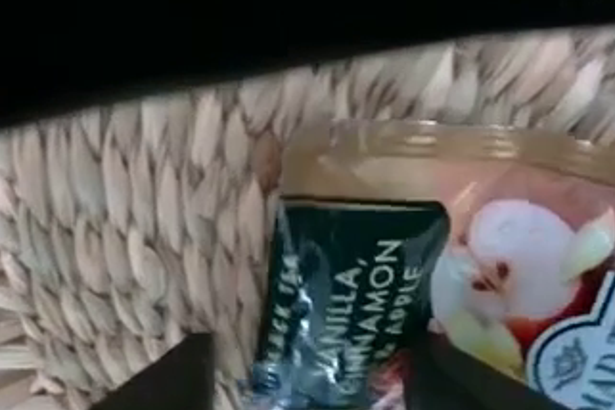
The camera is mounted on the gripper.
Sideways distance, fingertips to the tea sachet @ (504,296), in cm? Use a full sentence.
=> Lining my fingers up with the tea sachet @ (504,296) takes a sideways move of 3.0 cm to the right.
